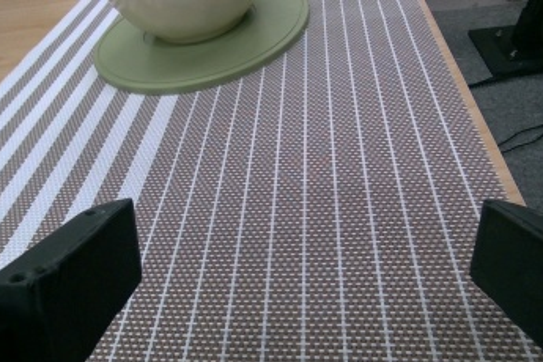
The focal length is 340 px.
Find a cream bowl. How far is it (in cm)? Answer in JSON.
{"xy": [184, 21], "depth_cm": 20.5}
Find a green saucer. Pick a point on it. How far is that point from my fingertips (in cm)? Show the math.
Where the fingertips would meet: at (303, 208), depth: about 11.2 cm
Green saucer: at (148, 66), depth: about 22.2 cm
Ahead = object depth - fingertip depth = 22.2 - 11.2 = 11.0 cm
Right of the fingertips: about -9.2 cm
Down from the fingertips: about -8.6 cm
Straight-line distance = sqrt(ahead^2 + right^2 + down^2) = sqrt(11.0^2 + (-9.2)^2 + (-8.6)^2) = 16.7 cm
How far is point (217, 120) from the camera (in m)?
0.184
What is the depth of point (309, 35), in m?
0.226
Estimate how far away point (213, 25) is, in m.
0.216
